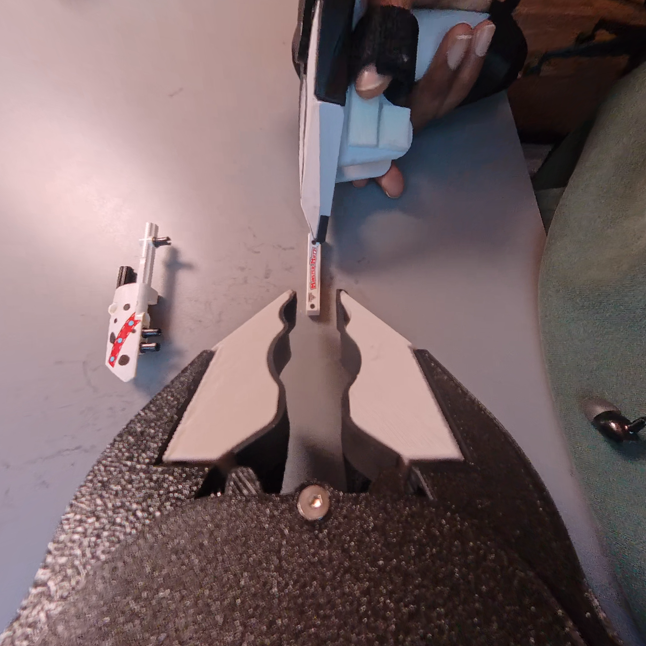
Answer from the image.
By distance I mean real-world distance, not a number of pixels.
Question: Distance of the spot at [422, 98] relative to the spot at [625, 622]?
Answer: 29.6 cm

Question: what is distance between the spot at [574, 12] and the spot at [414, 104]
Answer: 216.3 cm

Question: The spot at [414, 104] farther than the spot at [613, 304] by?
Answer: 4.3 cm

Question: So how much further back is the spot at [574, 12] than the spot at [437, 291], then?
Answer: 120.4 cm

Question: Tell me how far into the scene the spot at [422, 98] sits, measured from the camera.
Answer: 17.9 cm

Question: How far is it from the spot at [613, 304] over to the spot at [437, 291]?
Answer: 8.2 cm

